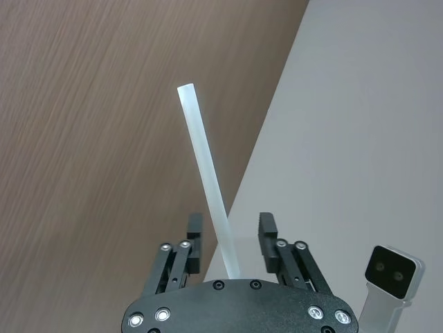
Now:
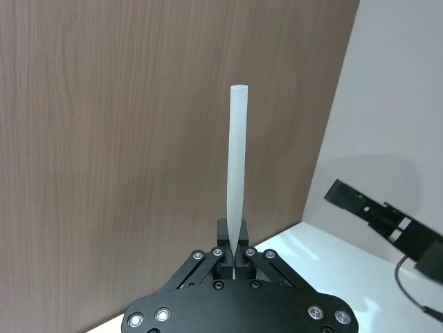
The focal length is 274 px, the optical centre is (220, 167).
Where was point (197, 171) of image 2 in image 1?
[93, 243]
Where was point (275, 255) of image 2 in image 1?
on the gripper
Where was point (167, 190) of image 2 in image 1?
[51, 263]
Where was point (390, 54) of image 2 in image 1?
[287, 157]
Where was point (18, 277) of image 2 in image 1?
out of view
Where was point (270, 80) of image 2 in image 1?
[186, 161]
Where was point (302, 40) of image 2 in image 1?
[219, 131]
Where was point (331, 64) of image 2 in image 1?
[241, 155]
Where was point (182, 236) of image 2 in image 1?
[57, 319]
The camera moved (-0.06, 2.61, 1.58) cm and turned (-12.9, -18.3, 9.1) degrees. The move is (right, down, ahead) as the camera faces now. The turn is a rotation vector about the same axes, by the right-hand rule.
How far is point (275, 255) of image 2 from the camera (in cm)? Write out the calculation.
Match in image 1: it moves with the camera, so can't triangulate
Depth by eye ≈ 15.3 cm
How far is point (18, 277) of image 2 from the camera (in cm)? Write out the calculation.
Match in image 1: out of view, so can't triangulate
Depth by eye ≈ 28.2 cm
